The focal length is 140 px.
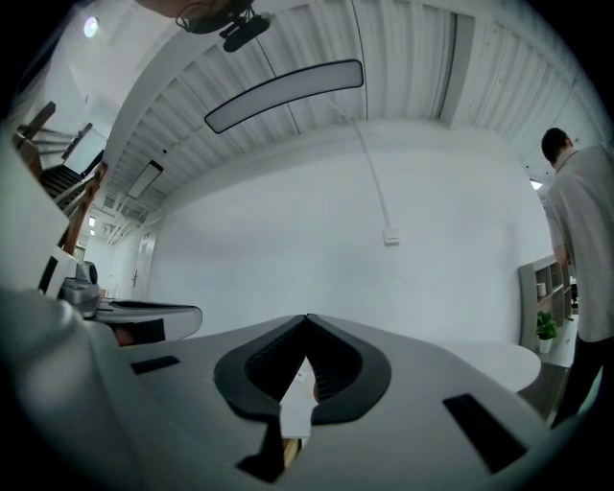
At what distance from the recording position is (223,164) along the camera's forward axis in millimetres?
1634

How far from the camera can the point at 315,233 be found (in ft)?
3.119

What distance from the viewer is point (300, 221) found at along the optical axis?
100.9 cm

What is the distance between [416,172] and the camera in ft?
2.778

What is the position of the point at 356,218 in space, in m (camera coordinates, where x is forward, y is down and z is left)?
(0.894, -0.171, -0.323)

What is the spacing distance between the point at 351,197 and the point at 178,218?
2223mm

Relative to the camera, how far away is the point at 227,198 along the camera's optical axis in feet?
4.453

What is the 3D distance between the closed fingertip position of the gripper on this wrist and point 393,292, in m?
0.805

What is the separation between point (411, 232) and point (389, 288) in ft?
1.188

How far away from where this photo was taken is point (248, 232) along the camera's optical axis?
3.701 ft

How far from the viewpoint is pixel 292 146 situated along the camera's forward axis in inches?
51.15

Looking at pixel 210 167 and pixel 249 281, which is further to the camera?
pixel 210 167

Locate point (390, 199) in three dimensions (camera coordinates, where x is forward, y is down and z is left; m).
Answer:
(0.856, -0.296, -0.560)

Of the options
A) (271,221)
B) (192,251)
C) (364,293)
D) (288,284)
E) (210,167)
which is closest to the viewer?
(364,293)

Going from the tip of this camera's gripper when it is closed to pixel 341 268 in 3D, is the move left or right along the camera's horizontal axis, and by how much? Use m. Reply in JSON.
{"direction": "right", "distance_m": 0.213}

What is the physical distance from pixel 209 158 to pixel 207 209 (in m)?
0.800

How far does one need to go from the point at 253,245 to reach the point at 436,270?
4.049 feet

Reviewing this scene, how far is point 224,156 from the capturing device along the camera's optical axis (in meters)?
1.584

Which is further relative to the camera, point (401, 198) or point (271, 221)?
point (271, 221)

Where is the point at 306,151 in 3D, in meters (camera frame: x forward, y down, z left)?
(1.211, -0.861, -0.004)

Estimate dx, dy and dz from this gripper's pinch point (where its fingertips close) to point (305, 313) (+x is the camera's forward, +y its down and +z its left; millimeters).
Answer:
(712, 356, -4)

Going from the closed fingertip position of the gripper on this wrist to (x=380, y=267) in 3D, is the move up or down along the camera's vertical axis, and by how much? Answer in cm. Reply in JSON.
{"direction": "down", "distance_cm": 7.5}

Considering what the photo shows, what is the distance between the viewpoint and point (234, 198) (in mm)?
1316

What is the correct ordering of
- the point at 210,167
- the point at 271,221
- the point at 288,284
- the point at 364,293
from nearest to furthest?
the point at 364,293, the point at 288,284, the point at 271,221, the point at 210,167

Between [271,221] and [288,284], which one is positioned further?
[271,221]

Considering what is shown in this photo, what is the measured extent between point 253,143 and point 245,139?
0.110 metres

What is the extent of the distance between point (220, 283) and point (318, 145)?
59.09 inches
